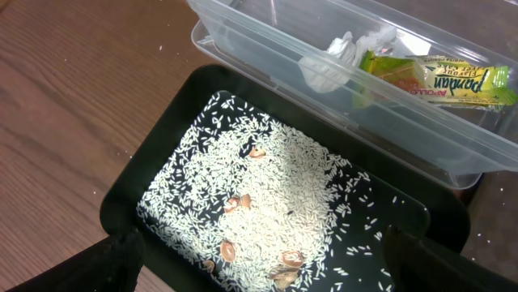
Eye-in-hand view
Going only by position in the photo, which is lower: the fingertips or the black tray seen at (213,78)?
the fingertips
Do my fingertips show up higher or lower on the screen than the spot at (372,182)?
lower
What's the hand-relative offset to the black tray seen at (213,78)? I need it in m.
left by 0.049 m, up by 0.016 m, forward by 0.205 m
